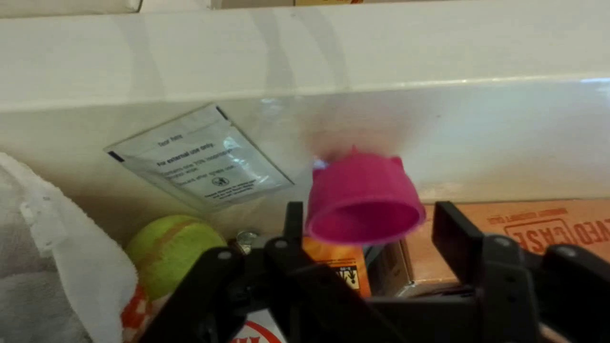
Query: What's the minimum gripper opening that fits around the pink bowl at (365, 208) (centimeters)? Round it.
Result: Approx. 5cm.
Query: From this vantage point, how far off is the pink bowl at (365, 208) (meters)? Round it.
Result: Approx. 0.20m.
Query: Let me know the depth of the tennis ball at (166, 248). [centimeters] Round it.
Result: Approx. 20cm.
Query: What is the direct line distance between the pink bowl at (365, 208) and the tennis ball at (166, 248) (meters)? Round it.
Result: Approx. 0.12m.
